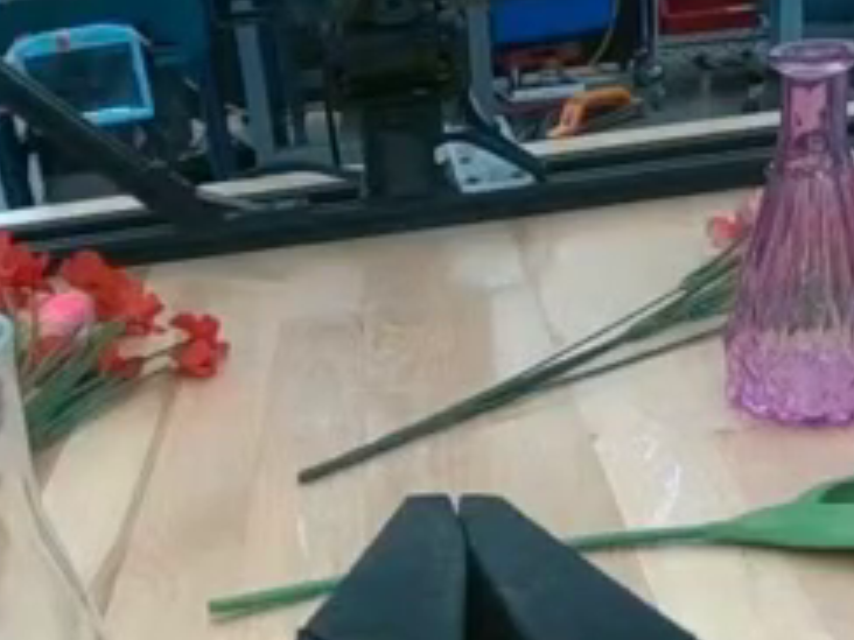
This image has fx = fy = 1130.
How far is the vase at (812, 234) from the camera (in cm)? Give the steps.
Physical size ≈ 14.6 cm
Opposite edges: (812, 40), (812, 421)
Size in the image = 421 - 40 = 381 px
Distance = focal length * physical size / size in the image = 1130 * 14.6 / 381 = 43.3 cm
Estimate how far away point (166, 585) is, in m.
0.407
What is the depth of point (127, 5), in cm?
258.7
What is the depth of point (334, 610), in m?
0.078
